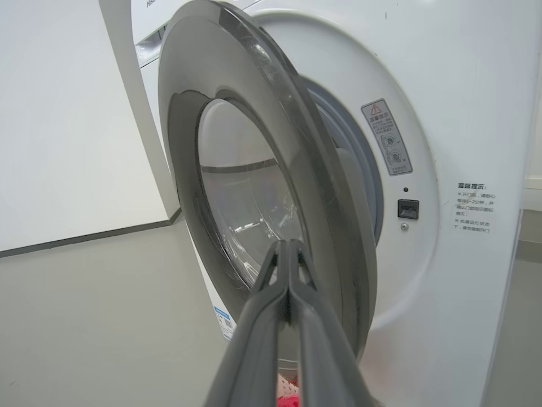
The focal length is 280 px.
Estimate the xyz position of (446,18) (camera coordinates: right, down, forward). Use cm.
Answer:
(13.3, -14.0, 20.1)

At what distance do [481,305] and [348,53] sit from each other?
0.275 m

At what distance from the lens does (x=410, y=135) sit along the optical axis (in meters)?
0.262

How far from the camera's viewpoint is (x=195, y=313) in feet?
2.985

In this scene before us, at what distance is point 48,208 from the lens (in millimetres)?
1454

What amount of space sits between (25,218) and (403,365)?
6.052ft

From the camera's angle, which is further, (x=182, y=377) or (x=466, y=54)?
(x=182, y=377)

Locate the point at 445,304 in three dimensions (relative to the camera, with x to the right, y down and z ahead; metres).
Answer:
(0.180, 0.105, 0.281)

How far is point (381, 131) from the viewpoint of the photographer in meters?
0.281

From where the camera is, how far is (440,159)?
0.794 feet

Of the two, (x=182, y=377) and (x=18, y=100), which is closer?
(x=182, y=377)

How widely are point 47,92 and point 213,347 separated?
1.333 meters

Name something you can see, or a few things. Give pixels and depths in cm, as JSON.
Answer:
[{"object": "white wall panel", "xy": [30, 112], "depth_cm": 128.1}]

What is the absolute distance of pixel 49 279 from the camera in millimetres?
1280

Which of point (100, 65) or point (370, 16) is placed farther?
point (100, 65)

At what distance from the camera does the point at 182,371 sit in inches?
27.81

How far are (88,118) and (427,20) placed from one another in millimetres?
1473

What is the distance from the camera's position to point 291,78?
0.152 metres
